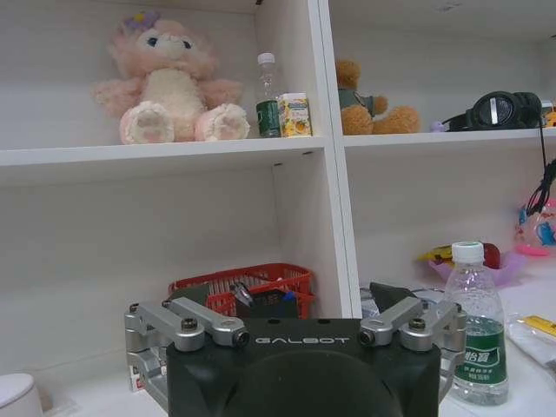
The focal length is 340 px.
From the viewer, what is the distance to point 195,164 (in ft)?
1.88

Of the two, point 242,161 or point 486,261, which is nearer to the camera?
point 242,161

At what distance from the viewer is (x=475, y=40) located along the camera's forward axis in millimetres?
1009

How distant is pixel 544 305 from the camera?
0.64 meters

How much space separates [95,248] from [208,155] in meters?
0.32

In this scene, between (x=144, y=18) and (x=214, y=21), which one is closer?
(x=144, y=18)

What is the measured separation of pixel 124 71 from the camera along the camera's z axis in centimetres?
58.3

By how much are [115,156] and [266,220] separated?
0.39 meters

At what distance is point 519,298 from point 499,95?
0.45 metres

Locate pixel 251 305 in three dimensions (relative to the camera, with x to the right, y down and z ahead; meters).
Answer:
(-0.034, 0.144, 0.522)

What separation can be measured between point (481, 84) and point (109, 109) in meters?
1.04

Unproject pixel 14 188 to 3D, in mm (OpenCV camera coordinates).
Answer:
(-456, -42, 591)

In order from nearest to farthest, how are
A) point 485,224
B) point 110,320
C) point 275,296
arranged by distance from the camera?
point 275,296 → point 110,320 → point 485,224

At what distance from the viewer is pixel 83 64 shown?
2.074ft

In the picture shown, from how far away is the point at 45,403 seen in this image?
0.47 meters

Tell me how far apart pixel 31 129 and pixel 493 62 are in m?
1.24

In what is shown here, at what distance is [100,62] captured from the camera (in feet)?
2.11

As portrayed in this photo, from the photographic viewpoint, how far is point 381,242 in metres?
0.88

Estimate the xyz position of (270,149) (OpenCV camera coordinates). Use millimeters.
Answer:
(-4, -94, 516)

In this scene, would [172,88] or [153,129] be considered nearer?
[153,129]

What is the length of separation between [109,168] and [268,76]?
12.79 inches

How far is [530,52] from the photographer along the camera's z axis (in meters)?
1.10

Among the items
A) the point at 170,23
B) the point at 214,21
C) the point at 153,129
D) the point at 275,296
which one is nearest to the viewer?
the point at 153,129
